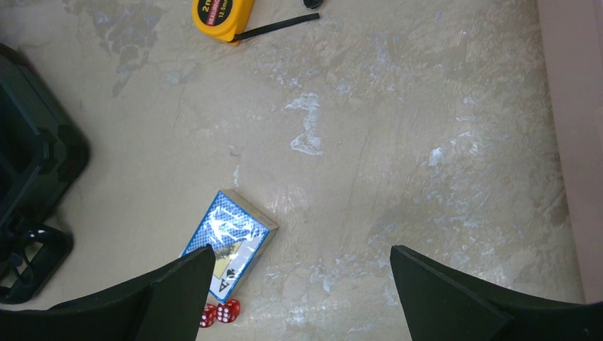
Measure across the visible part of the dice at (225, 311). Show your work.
Real size: about 2.2 cm
Opposite edges: (217, 311), (239, 311)
Size in the image = 239 - 217 = 22 px
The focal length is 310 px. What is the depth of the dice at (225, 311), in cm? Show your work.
Distance from the camera = focal length * real size / size in the image = 310 * 2.2 / 22 = 31.0 cm
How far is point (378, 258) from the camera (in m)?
0.27
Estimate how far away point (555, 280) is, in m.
0.23
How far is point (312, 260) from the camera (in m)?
0.29
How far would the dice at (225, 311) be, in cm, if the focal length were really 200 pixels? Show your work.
Distance from the camera = focal length * real size / size in the image = 200 * 2.2 / 22 = 20.0 cm
